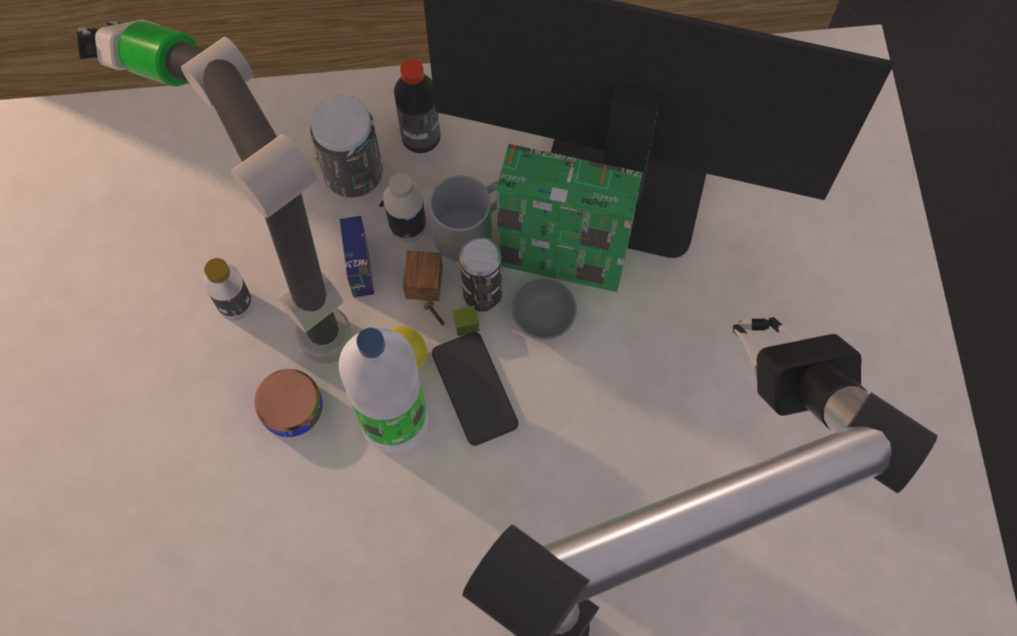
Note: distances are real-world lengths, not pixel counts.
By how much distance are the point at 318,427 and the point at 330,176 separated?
0.342 m

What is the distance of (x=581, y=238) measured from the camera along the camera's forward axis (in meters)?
1.625

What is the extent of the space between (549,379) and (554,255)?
165 mm

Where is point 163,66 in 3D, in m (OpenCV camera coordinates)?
(-0.400, -0.291, 1.498)

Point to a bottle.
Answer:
[404,208]

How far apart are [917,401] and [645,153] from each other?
0.488 meters

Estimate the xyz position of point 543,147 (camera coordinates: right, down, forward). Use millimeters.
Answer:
(50, -242, 1839)

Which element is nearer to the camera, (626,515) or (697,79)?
(626,515)

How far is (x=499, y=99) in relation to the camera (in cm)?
166.0

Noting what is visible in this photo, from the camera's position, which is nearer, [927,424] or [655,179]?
[927,424]

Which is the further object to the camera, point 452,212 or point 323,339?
point 452,212

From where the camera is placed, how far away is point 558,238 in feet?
5.385

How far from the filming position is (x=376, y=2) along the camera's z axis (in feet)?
6.618

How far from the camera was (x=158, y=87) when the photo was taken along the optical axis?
1876 millimetres

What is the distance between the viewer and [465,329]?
1722 mm

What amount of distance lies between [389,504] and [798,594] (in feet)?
1.726

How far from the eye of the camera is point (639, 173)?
1.556m

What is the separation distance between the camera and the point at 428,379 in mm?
1717
